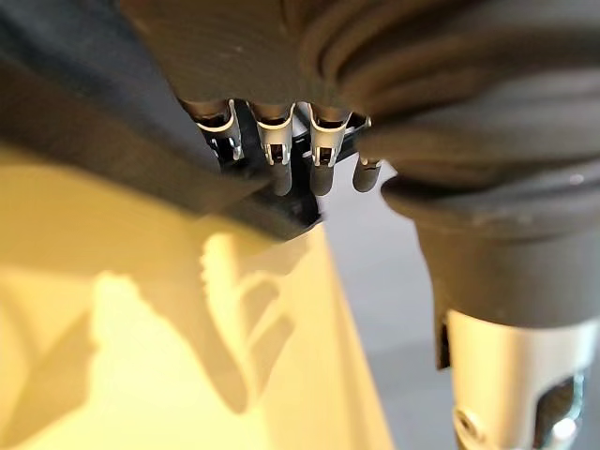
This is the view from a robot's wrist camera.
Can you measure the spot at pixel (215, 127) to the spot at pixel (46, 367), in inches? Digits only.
3.7
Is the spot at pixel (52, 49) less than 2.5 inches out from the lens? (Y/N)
N.
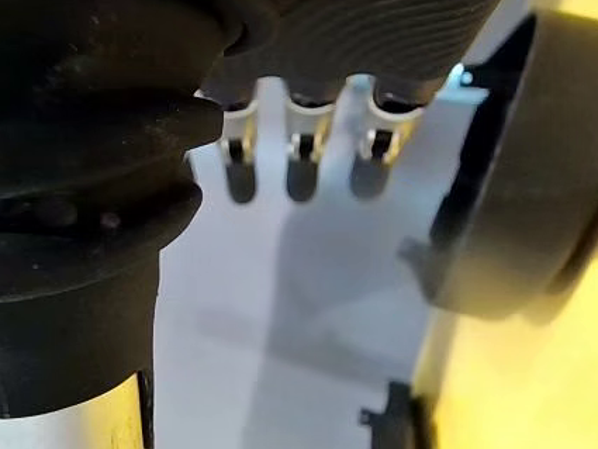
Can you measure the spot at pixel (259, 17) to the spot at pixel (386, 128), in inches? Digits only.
3.0
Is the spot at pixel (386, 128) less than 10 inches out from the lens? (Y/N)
Y.
